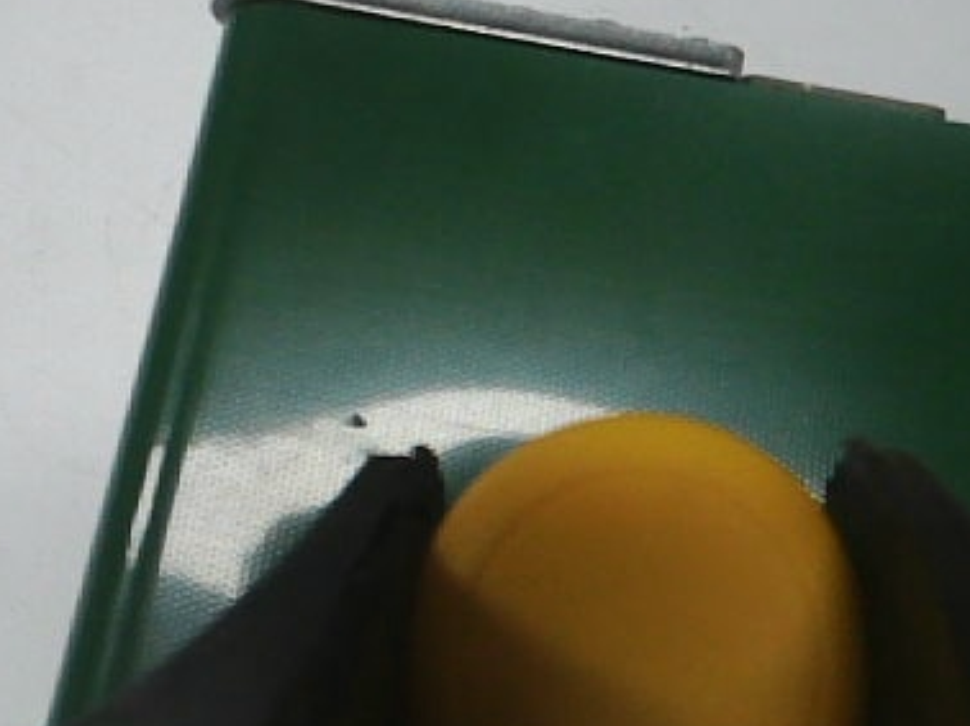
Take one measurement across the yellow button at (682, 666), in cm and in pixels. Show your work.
Physical span ≈ 3.9 cm
Edges: (414, 666), (858, 666)
Apparent span = 858 - 414 = 444 px
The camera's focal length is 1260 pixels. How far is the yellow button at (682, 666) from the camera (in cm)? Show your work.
Distance = focal length · physical span / apparent span = 1260 · 3.9 / 444 = 11.1 cm
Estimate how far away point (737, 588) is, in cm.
10.9
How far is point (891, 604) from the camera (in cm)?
10.5
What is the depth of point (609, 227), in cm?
18.7
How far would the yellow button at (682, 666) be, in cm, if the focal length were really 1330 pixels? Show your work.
Distance = focal length · physical span / apparent span = 1330 · 3.9 / 444 = 11.7 cm
